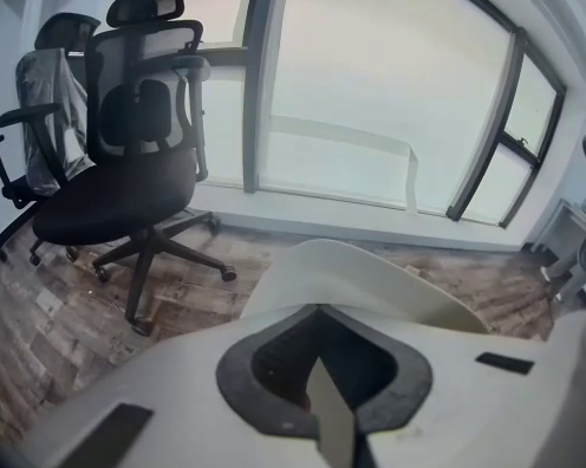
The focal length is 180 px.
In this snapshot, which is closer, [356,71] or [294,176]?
[356,71]

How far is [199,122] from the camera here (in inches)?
17.98

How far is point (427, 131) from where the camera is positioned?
2.805 ft

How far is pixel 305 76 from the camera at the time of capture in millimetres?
768

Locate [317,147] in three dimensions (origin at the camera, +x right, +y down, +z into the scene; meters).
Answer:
(0.145, -0.547, 1.030)

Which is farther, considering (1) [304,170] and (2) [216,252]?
(1) [304,170]

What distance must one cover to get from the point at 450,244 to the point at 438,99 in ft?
3.280

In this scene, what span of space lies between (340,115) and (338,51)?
371 mm

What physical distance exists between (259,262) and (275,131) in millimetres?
777

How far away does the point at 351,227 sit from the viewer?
977mm

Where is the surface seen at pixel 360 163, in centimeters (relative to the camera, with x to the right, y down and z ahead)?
(44.7, -46.6, 106.7)

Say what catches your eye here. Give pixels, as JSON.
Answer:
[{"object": "chair", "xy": [123, 182]}, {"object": "window wall", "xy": [385, 90]}]

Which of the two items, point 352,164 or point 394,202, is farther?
point 394,202

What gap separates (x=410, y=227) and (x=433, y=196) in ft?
1.450

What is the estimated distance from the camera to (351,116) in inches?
34.74

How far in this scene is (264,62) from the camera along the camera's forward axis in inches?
27.28

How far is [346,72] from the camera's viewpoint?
725 millimetres

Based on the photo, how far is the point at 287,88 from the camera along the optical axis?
0.821 meters
